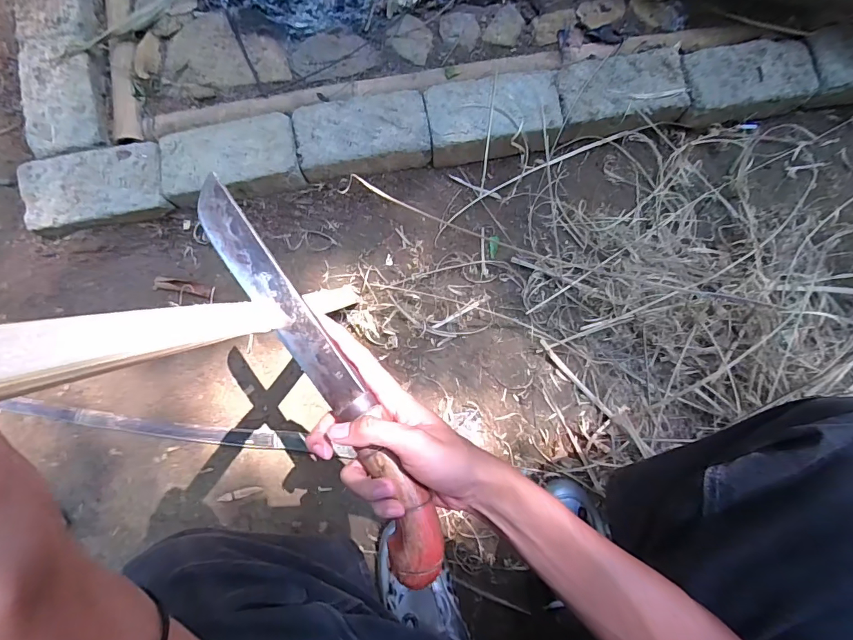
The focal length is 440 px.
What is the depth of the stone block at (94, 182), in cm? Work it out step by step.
Opposite edges: (20, 197), (160, 172)
Actual size: about 22.3 cm
Apparent size = sqrt((160 - 20)^2 + (197 - 172)^2) = 142 px
Depth = focal length * actual size / apparent size = 440 * 22.3 / 142 = 69.1 cm
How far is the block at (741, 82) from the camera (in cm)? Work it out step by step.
Opposite edges: (689, 87), (815, 69)
Actual size: about 21.0 cm
Apparent size = sqrt((815 - 689)^2 + (87 - 69)^2) = 127 px
Depth = focal length * actual size / apparent size = 440 * 21.0 / 127 = 72.8 cm
